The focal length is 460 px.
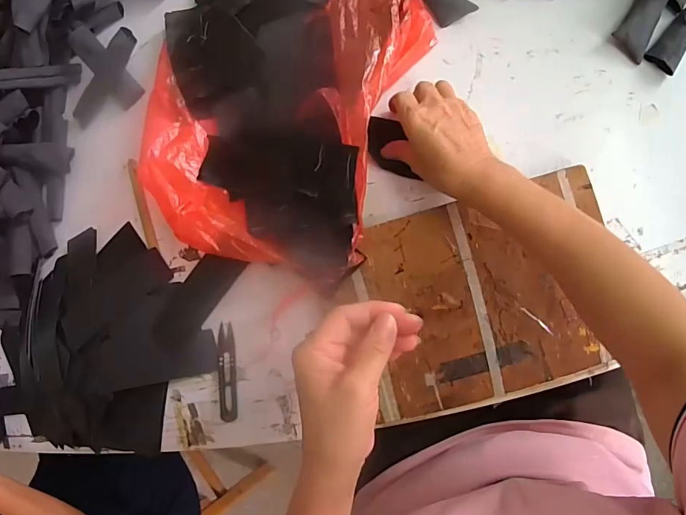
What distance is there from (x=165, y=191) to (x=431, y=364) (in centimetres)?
29.4

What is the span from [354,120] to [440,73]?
0.12 metres

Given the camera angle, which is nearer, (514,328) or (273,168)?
(514,328)

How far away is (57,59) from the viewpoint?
21.41 inches

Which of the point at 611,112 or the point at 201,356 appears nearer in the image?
the point at 611,112

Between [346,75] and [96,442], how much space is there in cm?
48.5

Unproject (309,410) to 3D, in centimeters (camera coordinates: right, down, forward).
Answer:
(-2.0, 9.4, 27.0)

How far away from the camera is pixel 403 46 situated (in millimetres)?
410

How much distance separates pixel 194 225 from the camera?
0.40m

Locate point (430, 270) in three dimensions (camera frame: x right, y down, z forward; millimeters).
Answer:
(78, 11, 399)

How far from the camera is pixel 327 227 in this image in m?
0.40

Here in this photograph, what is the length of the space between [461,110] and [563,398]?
0.977 ft

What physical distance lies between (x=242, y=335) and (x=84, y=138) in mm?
352

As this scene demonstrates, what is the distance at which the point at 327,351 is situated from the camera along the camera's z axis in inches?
11.01

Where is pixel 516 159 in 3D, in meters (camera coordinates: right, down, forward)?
(0.165, -0.092, 0.402)

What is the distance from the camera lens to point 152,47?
52.5 centimetres

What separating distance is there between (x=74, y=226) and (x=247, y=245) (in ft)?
0.95

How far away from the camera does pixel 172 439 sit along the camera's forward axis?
1.493 feet

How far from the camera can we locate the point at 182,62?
1.570 feet

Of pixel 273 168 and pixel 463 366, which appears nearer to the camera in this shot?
pixel 463 366

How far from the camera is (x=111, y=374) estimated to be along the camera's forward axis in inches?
17.29
